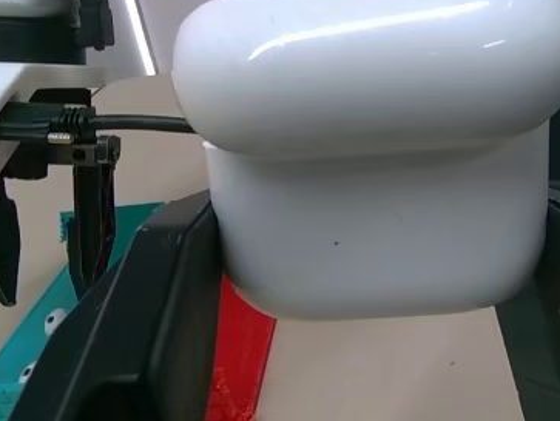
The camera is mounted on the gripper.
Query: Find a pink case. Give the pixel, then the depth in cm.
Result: I can't see the pink case here.
